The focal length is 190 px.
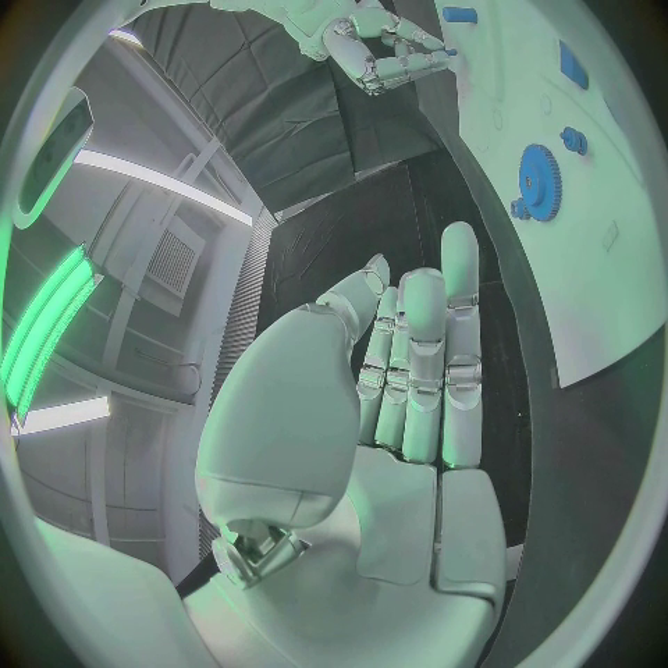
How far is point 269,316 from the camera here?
1.13 meters

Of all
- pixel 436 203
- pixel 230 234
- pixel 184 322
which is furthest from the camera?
pixel 230 234

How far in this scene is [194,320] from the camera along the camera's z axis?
64.68 inches

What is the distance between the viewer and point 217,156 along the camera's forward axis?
6.146 ft

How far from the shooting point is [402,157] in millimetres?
925

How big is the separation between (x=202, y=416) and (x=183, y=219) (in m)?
1.73

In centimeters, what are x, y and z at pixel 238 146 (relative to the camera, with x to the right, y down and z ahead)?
(-64.5, -99.6, 88.9)

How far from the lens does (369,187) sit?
1.01 m

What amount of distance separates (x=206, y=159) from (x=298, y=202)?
5.252 ft

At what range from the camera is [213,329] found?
4.940 ft

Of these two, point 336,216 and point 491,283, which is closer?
point 491,283

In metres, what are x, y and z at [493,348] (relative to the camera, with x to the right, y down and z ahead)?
(0.556, 0.033, 0.534)

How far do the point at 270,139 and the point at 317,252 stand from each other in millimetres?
678

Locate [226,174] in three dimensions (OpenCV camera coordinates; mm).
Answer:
(-1575, -1844, 2013)

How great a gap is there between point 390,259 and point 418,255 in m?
0.13

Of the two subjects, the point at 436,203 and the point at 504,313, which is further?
the point at 436,203

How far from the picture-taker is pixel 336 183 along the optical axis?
3.714 ft

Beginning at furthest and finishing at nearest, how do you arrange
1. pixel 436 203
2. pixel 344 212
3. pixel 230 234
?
pixel 230 234
pixel 344 212
pixel 436 203

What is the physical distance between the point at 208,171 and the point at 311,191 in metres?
1.91

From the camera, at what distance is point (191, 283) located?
5.623ft

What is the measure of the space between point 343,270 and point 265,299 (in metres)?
0.58

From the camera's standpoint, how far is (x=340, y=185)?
45.15 inches

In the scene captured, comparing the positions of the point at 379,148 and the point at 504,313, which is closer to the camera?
the point at 504,313
